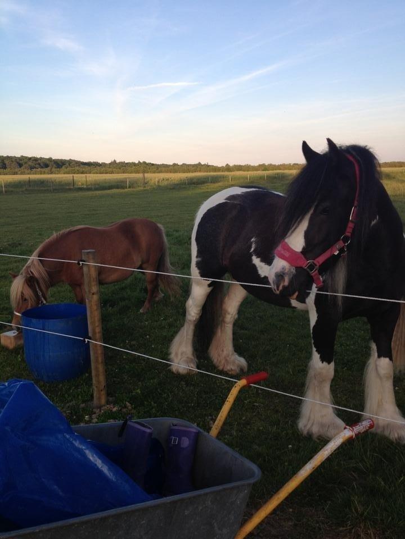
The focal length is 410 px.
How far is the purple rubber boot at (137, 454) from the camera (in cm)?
204.5
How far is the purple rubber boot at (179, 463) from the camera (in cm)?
219.5
